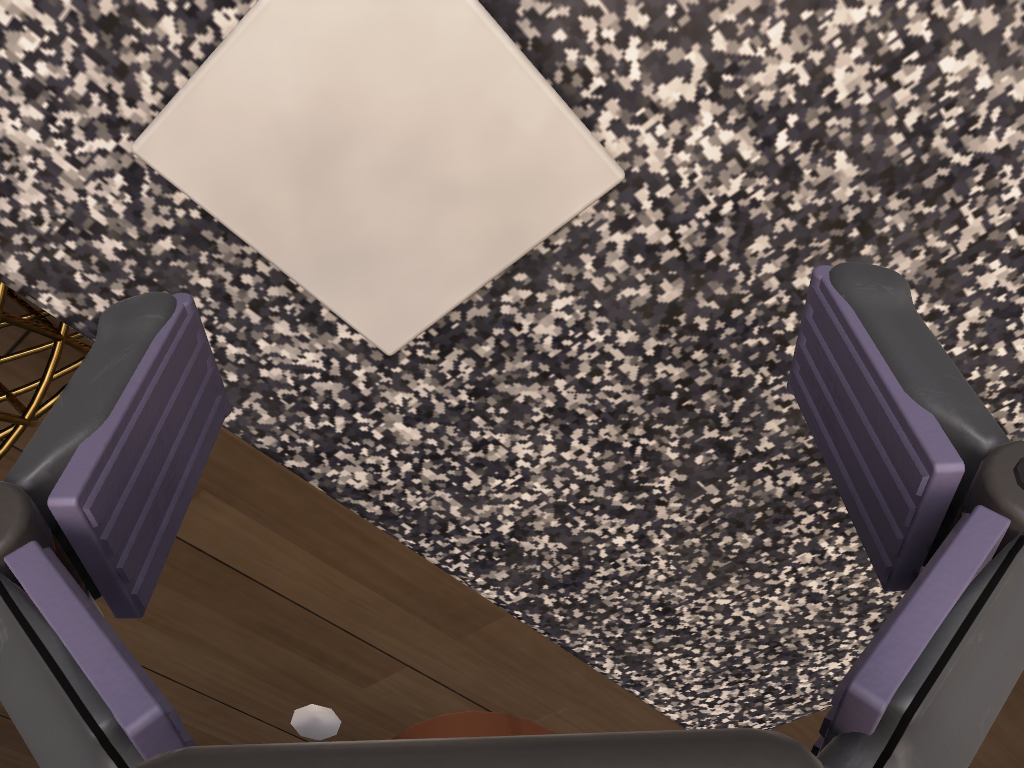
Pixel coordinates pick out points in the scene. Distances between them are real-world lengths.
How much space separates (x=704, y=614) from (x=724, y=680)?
86mm

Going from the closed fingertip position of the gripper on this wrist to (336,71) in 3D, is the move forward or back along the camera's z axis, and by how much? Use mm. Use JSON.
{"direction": "forward", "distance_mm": 165}

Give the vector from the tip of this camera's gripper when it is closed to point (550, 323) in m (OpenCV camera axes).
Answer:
(0.019, -0.021, 0.247)

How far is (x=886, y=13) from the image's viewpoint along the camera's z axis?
0.295m

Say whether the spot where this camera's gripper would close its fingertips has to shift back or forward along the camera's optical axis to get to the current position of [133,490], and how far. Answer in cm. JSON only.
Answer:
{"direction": "back", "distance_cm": 2.8}

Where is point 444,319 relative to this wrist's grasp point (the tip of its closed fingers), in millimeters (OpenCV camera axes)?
(-30, -22, 245)

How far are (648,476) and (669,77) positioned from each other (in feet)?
0.717

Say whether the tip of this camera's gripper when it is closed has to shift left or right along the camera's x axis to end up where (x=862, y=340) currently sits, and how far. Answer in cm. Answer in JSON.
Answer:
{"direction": "right", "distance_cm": 4.9}

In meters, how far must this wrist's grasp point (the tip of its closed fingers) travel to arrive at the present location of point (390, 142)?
0.207

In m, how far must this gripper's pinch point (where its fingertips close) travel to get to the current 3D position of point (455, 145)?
0.204

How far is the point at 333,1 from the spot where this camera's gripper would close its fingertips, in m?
0.204

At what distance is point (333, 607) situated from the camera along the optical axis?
2061 mm

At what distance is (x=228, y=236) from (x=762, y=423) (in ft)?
0.901

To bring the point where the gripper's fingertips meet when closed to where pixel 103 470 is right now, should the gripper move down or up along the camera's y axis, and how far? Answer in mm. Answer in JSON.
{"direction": "down", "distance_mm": 18}

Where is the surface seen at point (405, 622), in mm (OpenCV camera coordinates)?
(-273, 611, 2105)

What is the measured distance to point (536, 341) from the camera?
0.390 m

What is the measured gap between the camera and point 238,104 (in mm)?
309

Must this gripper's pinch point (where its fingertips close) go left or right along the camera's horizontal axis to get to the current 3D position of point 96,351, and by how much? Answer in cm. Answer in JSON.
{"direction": "left", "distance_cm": 5.8}

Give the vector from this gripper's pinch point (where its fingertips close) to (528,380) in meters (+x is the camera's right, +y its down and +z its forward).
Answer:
(0.009, 0.006, 0.269)

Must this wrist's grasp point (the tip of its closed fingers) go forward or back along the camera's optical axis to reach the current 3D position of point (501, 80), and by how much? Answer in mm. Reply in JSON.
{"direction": "forward", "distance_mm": 168}
